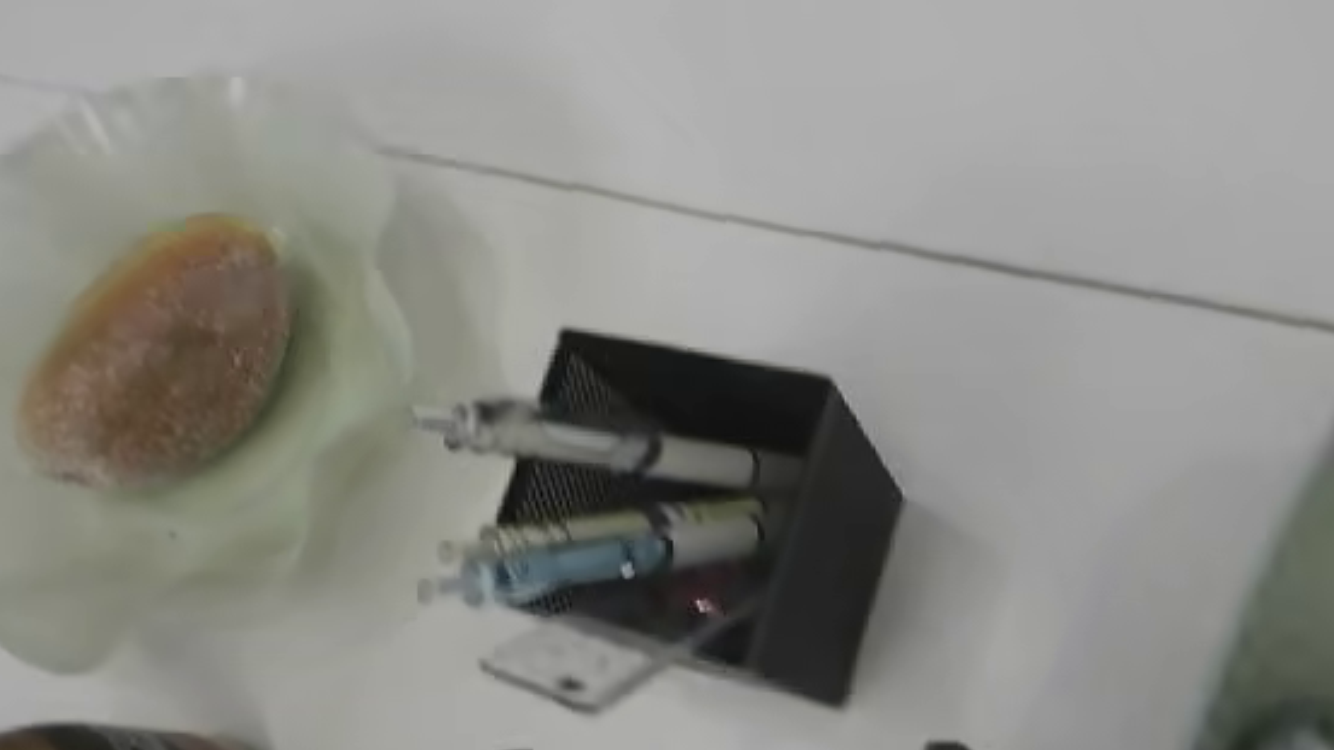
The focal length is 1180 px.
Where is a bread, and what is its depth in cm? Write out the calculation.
Location: (160, 367)
Endpoints: (51, 476), (276, 251)
Span in the image = sqrt((276 - 51)^2 + (476 - 251)^2) = 318 px
Physical span ≈ 11.0 cm
Distance = focal length * physical span / span in the image = 1180 * 11.0 / 318 = 40.8 cm
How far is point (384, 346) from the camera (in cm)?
40.3
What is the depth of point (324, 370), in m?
0.442
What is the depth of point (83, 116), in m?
0.437
